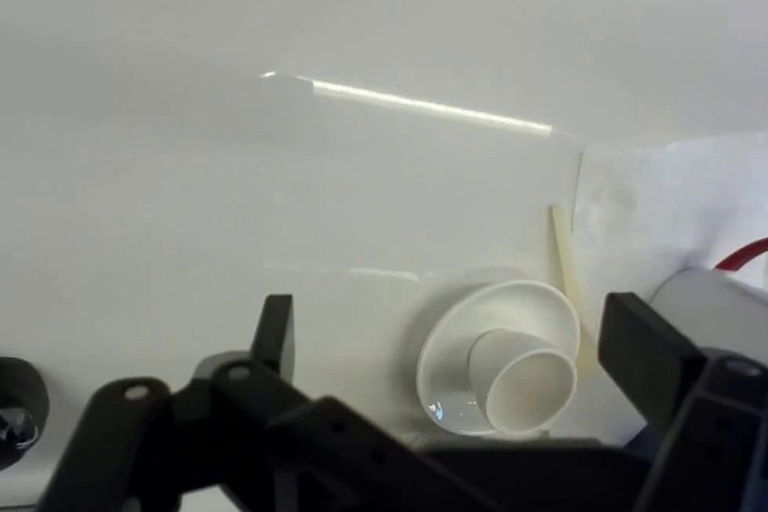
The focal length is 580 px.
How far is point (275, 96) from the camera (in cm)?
29.8
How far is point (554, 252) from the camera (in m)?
0.381
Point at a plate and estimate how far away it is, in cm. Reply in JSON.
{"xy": [453, 369], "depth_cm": 38.4}
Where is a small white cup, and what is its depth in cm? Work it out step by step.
Position in the image: (520, 382)
Endpoints: (487, 418), (545, 341)
Apparent size = sqrt((545 - 487)^2 + (418 - 341)^2) = 96 px
True size: about 5.8 cm
Distance from the camera = focal length * true size / apparent size = 580 * 5.8 / 96 = 35.0 cm
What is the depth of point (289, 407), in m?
0.099
